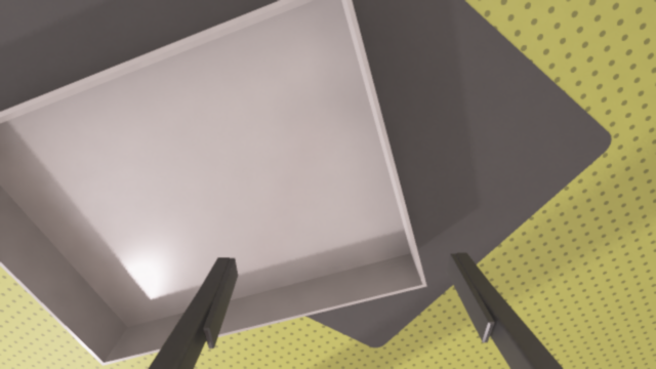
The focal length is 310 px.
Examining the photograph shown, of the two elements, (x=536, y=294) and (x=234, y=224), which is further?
(x=536, y=294)

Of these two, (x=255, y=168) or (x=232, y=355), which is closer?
(x=255, y=168)

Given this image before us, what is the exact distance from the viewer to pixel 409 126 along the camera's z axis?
0.210 m

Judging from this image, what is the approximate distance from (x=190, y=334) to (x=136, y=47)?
0.564 feet

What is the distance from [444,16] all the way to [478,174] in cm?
10.8

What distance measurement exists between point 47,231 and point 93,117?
0.361 ft

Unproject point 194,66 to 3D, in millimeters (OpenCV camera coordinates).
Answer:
(-81, -72, 190)

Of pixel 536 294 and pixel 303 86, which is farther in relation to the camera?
pixel 536 294

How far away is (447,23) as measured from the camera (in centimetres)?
18.3

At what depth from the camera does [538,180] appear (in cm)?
22.9

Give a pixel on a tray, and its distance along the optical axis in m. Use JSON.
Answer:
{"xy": [208, 182], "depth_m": 0.225}

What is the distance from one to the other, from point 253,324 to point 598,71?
291 mm

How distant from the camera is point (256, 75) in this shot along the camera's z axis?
7.58 inches

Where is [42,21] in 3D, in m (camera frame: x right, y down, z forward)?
(-0.165, -0.095, 0.182)

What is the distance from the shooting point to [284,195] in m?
0.230

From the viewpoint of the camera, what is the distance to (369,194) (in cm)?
23.0

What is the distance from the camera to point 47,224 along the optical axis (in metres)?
0.241

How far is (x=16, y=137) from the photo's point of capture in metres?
0.210
